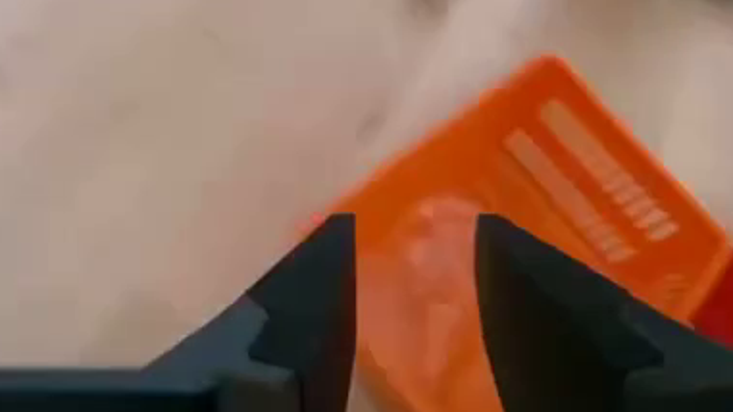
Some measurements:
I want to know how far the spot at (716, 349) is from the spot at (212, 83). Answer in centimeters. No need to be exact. Roughly 25 centimeters.
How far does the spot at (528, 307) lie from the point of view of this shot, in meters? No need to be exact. The depth is 0.08 meters.
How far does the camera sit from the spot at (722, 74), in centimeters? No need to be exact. 41 centimeters.
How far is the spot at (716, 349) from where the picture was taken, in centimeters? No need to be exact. The camera is 7 centimeters from the spot at (716, 349).
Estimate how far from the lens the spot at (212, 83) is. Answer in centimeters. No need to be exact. It's 29 centimeters away.
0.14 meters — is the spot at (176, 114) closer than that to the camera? no
